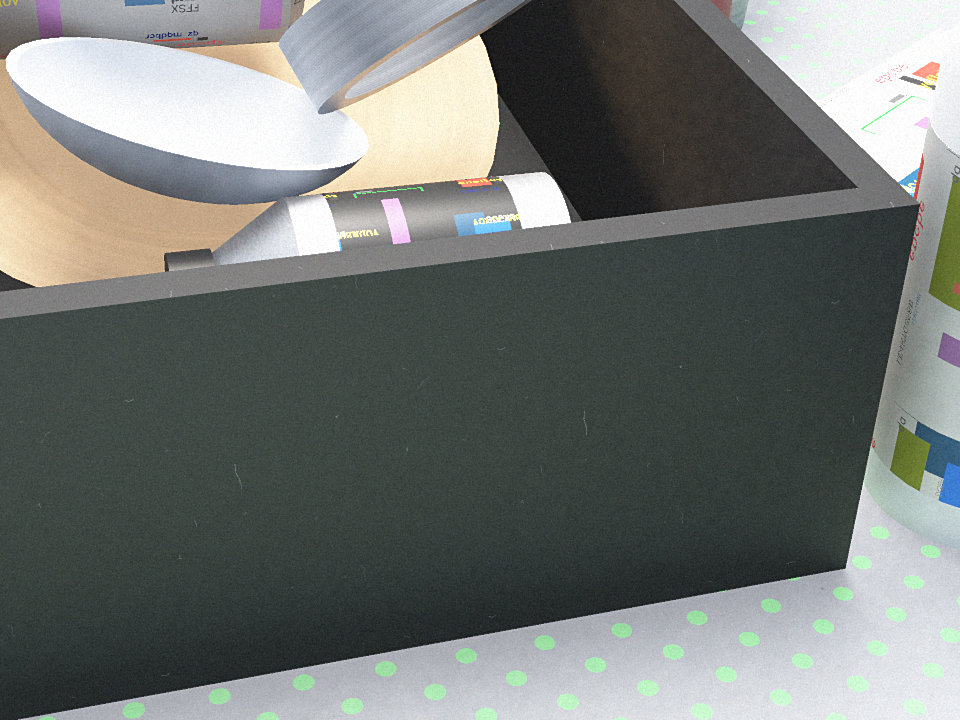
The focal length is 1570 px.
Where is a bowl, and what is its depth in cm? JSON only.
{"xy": [182, 119], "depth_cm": 52.4}
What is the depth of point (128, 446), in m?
0.36
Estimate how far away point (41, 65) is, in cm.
49.1
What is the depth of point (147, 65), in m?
0.53
